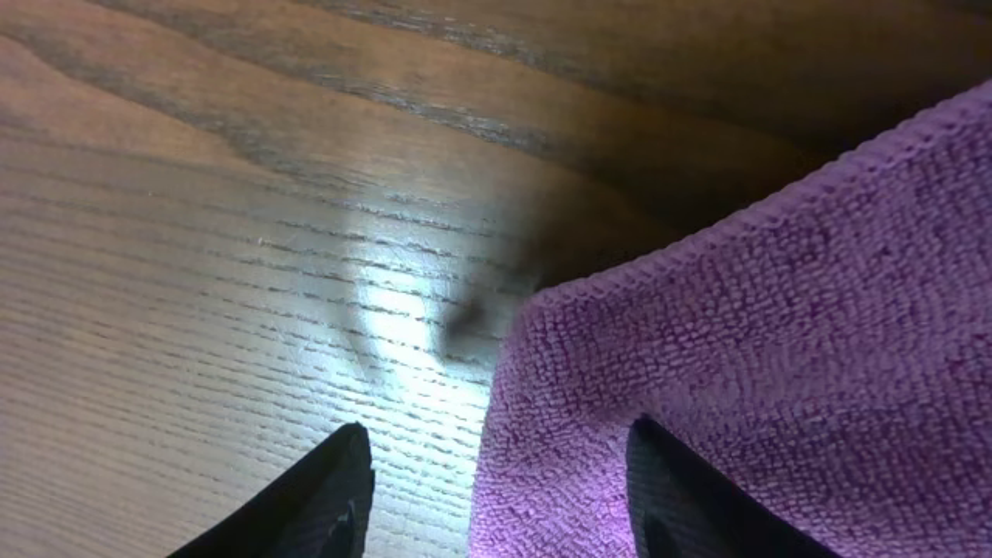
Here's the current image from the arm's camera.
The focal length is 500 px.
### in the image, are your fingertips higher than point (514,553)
Yes.

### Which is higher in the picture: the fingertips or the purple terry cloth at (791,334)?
In the picture, the purple terry cloth at (791,334) appears higher than the fingertips.

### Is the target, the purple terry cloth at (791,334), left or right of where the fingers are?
I'm going with right.

